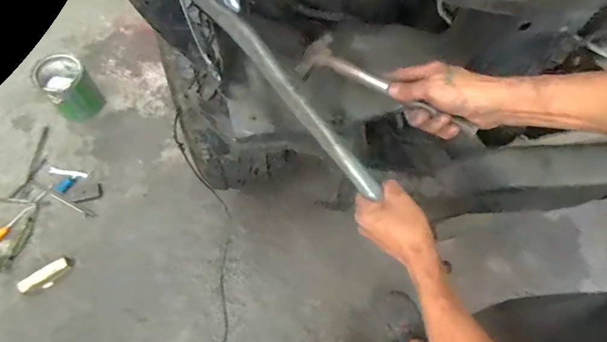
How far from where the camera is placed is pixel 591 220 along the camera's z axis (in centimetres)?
134.6

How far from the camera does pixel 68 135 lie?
1.448 metres

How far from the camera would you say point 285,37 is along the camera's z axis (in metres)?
0.634

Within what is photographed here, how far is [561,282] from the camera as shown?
4.372 ft

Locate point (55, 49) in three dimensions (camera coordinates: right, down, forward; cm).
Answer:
(-98.5, -48.1, 152.4)

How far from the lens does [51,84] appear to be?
132.1cm

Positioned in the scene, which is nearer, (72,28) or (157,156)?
(157,156)

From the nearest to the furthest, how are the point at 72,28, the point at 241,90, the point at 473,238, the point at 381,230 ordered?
the point at 381,230 < the point at 241,90 < the point at 473,238 < the point at 72,28

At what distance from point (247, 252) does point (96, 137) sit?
2.392 feet

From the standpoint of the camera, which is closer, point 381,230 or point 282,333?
point 381,230

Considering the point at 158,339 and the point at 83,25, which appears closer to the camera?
the point at 158,339

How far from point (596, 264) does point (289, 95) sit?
1401mm

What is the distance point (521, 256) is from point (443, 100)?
1170mm

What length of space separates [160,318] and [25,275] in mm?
470

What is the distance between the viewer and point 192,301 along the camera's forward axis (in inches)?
48.46

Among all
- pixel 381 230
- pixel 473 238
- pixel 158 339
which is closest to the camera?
pixel 381 230

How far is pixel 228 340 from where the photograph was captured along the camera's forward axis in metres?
1.186

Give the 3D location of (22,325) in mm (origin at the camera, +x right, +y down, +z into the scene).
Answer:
(-874, 479, 1191)

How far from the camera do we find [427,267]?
0.438m

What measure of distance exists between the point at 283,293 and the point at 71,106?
0.993 m

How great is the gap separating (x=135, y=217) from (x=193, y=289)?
12.95 inches

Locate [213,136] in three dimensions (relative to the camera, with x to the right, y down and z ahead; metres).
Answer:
(-0.181, -0.069, 0.774)

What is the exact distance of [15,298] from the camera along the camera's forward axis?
1209 mm
